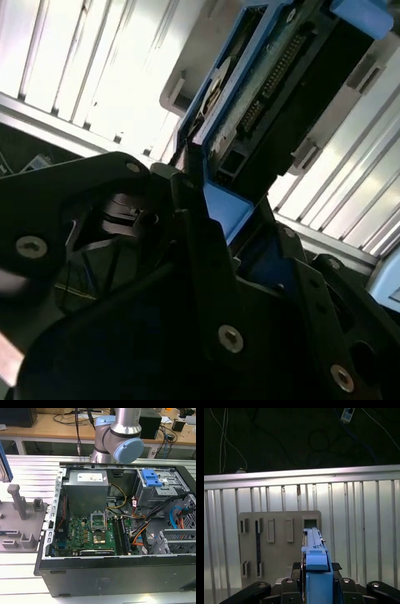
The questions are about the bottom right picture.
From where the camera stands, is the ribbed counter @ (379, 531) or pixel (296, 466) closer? the ribbed counter @ (379, 531)
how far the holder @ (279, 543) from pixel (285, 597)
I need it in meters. roughly 0.327 m
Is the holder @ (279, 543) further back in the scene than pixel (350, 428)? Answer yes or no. no
